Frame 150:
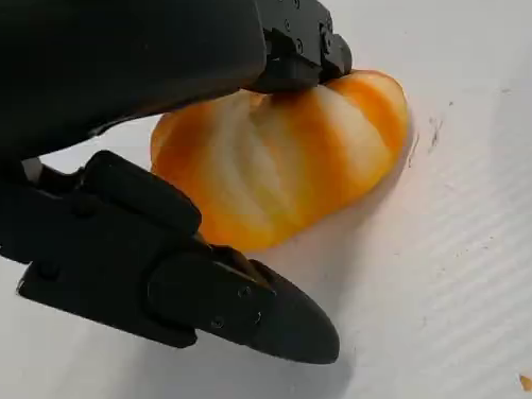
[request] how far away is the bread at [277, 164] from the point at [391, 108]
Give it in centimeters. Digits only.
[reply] 4.9
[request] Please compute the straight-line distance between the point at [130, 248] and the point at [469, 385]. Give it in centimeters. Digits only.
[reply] 9.5
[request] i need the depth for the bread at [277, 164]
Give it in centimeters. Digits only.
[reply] 14.2
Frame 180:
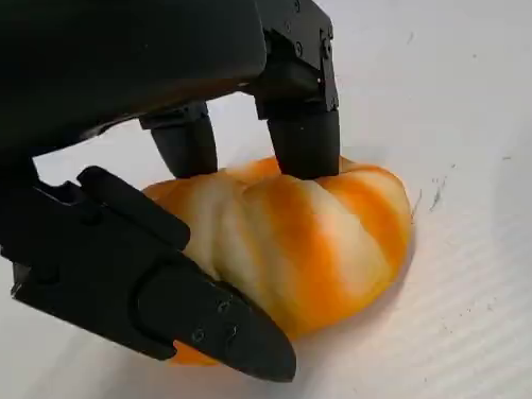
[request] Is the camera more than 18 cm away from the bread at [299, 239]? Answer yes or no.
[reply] no
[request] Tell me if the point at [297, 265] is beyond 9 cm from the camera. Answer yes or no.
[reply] yes
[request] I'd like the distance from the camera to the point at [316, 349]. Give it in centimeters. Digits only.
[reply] 13.8
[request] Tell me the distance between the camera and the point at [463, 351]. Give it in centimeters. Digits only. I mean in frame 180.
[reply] 12.2
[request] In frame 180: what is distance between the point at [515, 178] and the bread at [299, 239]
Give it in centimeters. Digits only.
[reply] 10.1
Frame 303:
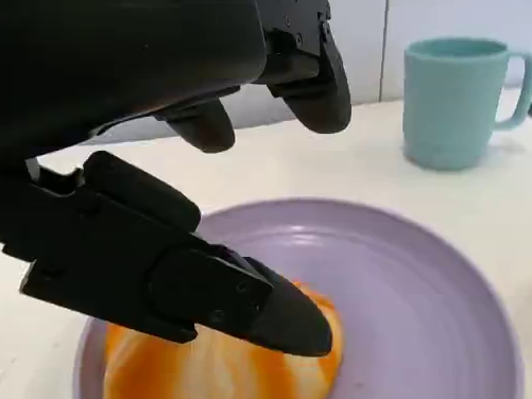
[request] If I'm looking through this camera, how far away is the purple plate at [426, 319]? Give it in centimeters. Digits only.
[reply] 21.9
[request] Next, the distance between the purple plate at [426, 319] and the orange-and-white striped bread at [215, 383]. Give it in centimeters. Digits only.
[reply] 11.7
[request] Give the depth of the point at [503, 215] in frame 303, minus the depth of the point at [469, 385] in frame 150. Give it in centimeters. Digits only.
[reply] 18.9
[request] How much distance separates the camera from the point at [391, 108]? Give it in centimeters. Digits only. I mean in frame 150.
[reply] 15.2
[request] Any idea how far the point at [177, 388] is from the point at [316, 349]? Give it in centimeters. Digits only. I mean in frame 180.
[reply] 4.9
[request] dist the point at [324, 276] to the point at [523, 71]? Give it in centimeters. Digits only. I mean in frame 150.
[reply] 12.3
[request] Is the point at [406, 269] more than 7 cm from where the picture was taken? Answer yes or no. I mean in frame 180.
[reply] yes
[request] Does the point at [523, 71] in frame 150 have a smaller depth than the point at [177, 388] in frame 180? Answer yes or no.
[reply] no
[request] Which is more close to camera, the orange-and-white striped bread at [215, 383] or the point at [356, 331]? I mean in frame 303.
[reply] orange-and-white striped bread at [215, 383]
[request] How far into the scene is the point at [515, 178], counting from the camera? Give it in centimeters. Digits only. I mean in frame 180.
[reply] 16.5
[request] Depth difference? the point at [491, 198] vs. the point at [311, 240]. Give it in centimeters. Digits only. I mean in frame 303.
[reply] 4.4
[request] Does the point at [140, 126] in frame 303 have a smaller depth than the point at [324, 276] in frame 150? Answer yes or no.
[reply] no
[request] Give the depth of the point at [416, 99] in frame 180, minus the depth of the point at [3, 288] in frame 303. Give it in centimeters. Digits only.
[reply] -5.2
